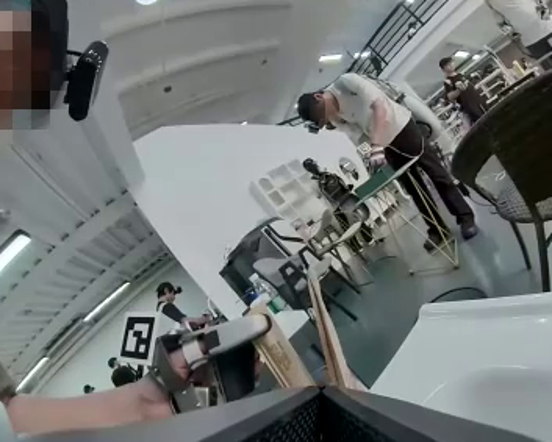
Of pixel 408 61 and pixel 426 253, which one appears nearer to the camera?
pixel 426 253

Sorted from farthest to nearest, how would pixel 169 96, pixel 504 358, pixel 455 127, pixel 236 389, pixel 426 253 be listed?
pixel 169 96
pixel 455 127
pixel 426 253
pixel 236 389
pixel 504 358

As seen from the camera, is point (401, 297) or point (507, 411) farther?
point (401, 297)

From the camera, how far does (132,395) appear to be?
23.0 cm

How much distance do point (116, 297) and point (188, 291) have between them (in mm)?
1381

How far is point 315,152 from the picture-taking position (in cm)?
394.9

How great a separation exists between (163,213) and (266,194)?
131.5cm

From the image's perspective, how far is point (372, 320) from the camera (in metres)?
1.26

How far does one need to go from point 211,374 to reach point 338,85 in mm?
1695

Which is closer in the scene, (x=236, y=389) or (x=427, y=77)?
(x=236, y=389)

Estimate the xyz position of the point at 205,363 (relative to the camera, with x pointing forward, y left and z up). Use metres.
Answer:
(0.256, 0.092, -0.166)

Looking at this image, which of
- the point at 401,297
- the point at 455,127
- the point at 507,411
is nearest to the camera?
the point at 507,411

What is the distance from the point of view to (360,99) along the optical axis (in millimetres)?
1402

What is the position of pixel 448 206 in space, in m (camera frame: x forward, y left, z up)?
(1.366, -1.144, 0.146)

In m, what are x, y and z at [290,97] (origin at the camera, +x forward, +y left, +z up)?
(6.688, -0.296, 3.516)

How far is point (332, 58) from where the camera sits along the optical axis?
6.07 metres

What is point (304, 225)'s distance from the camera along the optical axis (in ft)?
10.60

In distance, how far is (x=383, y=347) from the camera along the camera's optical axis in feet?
3.12

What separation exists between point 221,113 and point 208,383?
22.167 feet

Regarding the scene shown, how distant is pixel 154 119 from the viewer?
5357 mm

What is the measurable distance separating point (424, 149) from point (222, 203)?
2.35 m

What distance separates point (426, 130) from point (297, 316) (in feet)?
5.11

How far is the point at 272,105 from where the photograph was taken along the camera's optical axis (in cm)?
666.8
